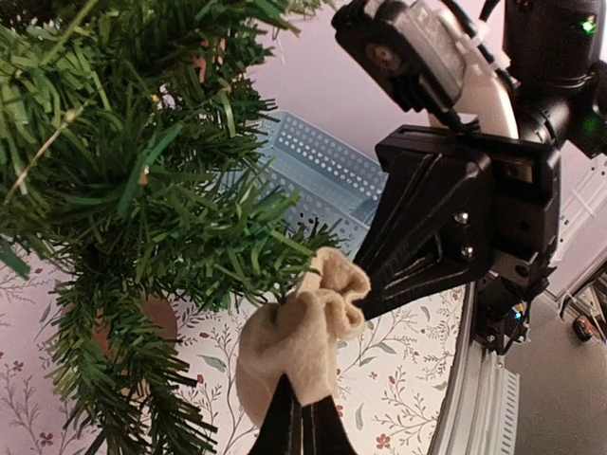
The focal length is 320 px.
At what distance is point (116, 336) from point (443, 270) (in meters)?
0.162

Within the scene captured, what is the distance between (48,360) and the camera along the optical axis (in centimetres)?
22.1

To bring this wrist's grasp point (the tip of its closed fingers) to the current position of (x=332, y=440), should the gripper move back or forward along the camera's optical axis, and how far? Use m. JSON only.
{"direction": "back", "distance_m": 0.035}

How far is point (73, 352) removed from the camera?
0.121 metres

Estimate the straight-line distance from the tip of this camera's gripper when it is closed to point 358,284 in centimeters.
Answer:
4.7

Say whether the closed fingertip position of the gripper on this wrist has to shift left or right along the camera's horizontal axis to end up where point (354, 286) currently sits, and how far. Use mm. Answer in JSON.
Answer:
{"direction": "right", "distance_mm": 21}

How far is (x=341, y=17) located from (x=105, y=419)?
19.3cm

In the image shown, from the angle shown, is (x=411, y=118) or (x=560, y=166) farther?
(x=411, y=118)

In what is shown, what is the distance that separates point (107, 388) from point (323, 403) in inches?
4.24

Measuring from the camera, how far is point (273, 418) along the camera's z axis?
68 mm

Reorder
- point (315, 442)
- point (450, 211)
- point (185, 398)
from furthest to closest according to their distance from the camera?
point (185, 398) → point (450, 211) → point (315, 442)

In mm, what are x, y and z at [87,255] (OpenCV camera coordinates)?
(-121, 18, 157)

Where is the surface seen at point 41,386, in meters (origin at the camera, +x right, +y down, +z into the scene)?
(-0.234, 0.147, 0.201)

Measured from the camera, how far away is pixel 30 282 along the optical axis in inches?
10.41

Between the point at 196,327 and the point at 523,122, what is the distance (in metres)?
0.330

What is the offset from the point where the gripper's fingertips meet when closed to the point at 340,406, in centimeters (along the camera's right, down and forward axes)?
(4.2, 13.8, 20.4)

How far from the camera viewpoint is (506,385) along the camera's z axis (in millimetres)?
377

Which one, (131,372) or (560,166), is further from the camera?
(131,372)

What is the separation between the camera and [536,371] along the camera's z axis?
416 mm

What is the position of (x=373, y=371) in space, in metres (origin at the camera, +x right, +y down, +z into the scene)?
(0.084, 0.172, 0.343)

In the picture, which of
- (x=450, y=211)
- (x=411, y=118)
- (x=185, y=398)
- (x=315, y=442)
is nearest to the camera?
(x=315, y=442)

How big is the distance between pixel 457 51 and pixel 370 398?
33.4 centimetres

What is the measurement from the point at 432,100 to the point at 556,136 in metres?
0.107

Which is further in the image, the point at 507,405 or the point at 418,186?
the point at 507,405

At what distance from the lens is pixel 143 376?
0.404 ft

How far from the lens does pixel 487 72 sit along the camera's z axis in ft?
0.355

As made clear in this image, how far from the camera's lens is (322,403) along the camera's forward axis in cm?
7.4
